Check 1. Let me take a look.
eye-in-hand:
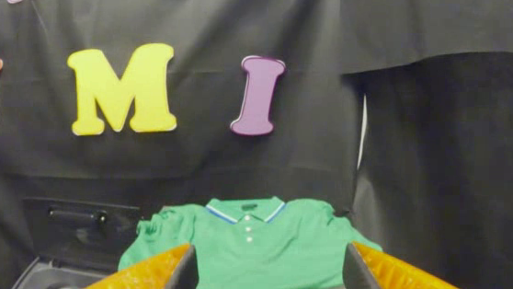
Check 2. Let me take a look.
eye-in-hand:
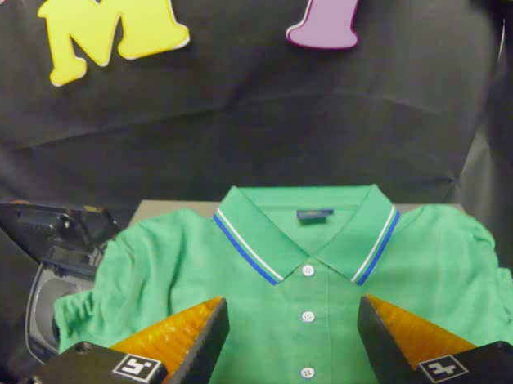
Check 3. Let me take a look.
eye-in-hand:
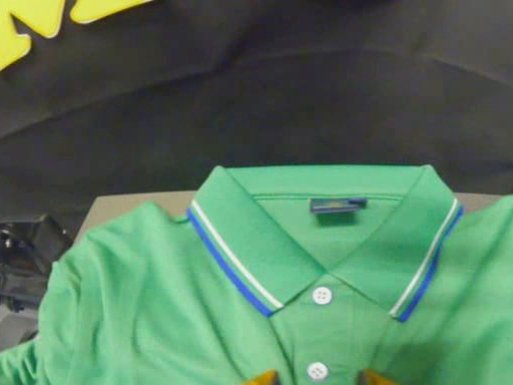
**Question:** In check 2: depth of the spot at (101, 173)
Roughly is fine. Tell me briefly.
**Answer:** About 26 inches.

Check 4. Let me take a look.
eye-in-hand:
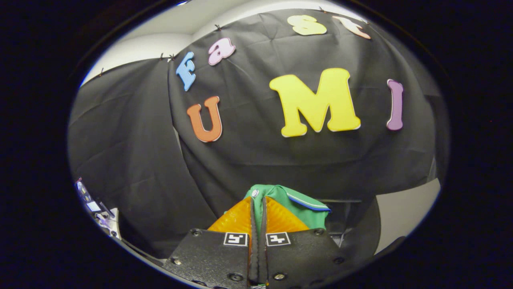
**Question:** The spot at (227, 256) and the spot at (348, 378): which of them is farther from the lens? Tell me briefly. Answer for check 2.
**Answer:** Looks like the spot at (227, 256).

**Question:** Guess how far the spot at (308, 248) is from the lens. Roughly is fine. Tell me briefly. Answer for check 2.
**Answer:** Looks like 8 inches.

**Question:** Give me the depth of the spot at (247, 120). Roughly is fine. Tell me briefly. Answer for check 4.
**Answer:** Roughly 26 inches from the viewpoint.

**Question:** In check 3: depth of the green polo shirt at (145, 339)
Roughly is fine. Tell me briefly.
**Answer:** Approximately 5 inches.

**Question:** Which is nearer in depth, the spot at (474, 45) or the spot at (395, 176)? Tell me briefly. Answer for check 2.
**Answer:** The nearer one is the spot at (474, 45).

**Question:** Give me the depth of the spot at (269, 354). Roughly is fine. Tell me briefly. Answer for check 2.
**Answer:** Looks like 5 inches.

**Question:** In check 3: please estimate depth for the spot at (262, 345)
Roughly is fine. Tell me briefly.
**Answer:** 5 inches, roughly.

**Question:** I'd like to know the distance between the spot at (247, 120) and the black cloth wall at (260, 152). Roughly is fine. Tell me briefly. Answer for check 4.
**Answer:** Roughly 8 inches in a straight line.

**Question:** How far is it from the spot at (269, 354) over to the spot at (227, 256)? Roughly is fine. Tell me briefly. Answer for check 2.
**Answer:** Roughly 4 inches in a straight line.

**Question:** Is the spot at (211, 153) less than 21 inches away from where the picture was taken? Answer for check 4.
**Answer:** nope

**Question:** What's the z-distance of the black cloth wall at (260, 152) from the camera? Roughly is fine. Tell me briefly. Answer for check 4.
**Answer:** Around 28 inches.

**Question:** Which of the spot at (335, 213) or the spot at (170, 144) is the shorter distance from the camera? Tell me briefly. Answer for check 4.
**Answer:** Should be the spot at (335, 213).

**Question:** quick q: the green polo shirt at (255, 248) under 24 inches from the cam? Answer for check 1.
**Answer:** yep

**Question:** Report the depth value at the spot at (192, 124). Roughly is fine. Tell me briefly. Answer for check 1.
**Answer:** Somewhere near 37 inches.

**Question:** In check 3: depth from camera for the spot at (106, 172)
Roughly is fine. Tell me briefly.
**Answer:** Somewhere near 26 inches.

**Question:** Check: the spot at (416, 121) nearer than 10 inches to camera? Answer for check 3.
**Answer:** nope

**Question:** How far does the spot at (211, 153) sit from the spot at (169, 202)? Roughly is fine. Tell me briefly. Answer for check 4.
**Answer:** Best guess: 23 inches.

